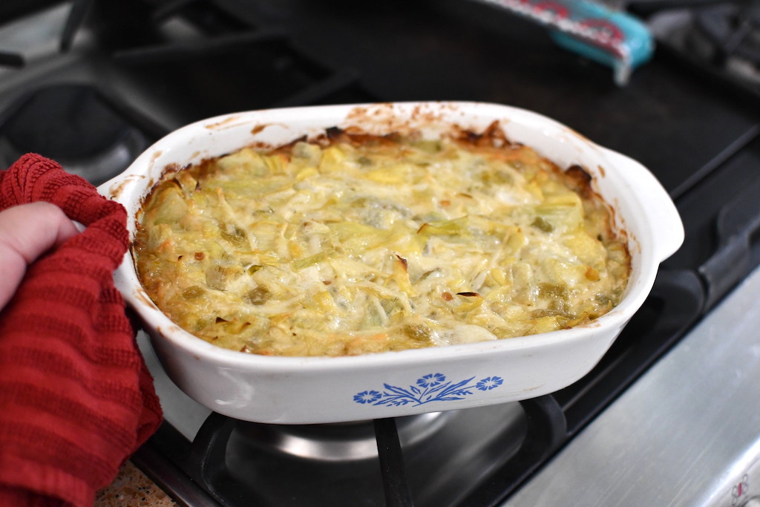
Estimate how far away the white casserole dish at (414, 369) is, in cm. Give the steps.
Edges: (116, 278), (682, 241)
Real size ~ 24.7 cm
Size in the image = sqrt((682 - 116)**2 + (278 - 241)**2) = 567 px
Focal length ~ 1090 px
Depth = focal length * real size / size in the image = 1090 * 24.7 / 567 = 47.5 cm
